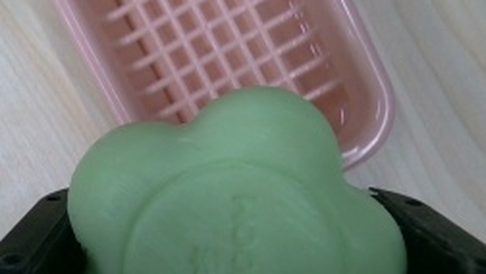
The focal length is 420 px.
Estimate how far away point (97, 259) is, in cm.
7.3
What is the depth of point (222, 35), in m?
0.154
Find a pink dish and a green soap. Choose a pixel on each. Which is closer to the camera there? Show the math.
Pink dish: at (240, 45), depth ~ 15.4 cm
Green soap: at (236, 255), depth ~ 6.6 cm
Depths: 6.6 < 15.4
Closer: green soap
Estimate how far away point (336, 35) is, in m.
0.137
